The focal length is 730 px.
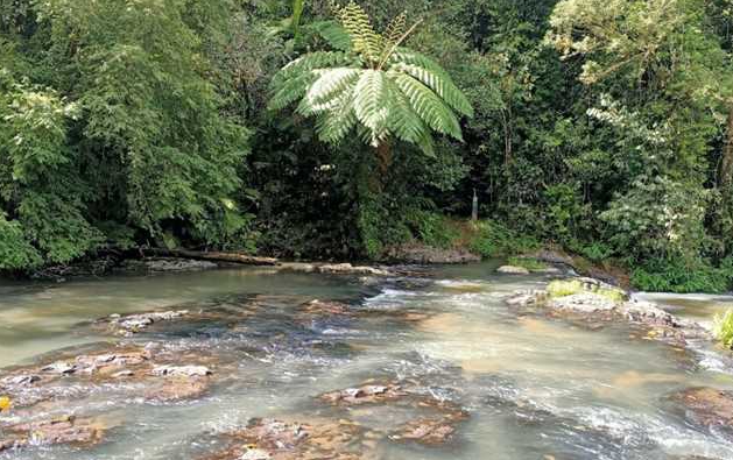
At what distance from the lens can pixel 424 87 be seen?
11.7 m

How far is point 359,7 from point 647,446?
34.0ft

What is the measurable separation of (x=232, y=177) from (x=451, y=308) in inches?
176

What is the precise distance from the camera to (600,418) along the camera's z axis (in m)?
5.18

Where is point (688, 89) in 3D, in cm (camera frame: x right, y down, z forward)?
(575, -253, 1303)

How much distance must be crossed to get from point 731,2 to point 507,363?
14186 mm

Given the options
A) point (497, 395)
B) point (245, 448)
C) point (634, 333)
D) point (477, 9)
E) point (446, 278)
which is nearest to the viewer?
point (245, 448)

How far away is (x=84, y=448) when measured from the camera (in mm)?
4300

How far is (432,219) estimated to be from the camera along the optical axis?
14.7 meters

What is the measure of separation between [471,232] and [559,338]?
7476 mm

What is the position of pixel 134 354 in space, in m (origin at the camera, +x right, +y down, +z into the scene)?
(-2.01, 1.08, 6.28)

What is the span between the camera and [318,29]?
44.1 ft

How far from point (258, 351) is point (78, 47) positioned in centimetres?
626

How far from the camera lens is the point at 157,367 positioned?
5923 millimetres

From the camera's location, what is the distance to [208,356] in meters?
6.40

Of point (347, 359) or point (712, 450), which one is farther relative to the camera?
point (347, 359)

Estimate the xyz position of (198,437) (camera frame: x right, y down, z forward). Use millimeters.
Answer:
(-1051, 1295, 4573)

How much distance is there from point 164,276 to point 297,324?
391 centimetres

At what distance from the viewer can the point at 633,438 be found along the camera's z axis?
4840mm

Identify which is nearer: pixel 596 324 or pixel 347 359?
pixel 347 359

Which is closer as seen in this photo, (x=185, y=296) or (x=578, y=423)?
(x=578, y=423)

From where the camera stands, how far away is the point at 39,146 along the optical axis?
9195mm

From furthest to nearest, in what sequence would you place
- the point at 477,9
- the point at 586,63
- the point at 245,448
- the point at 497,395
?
the point at 477,9 > the point at 586,63 > the point at 497,395 > the point at 245,448
